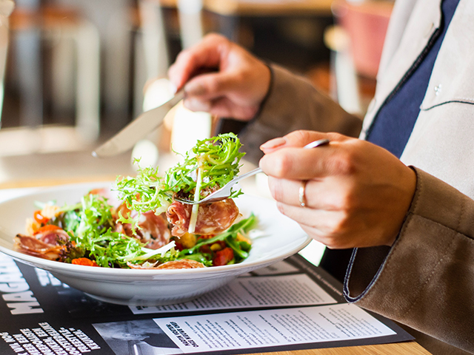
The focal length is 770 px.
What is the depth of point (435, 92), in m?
0.681
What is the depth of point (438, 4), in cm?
74.4
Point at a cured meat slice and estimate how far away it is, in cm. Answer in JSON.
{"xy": [169, 265], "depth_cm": 56.7}
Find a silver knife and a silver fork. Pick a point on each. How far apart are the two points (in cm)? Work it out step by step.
Silver knife: pixel (137, 129), depth ≈ 73.1 cm
Silver fork: pixel (232, 182), depth ≈ 54.7 cm
Offset across the image ≈ 10.4 cm
Depth offset = 73.1 - 54.7 = 18.4 cm
Straight-line distance = sqrt(offset across the image^2 + depth offset^2) = sqrt(10.4^2 + 18.4^2) = 21.1 cm
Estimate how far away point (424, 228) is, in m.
0.531
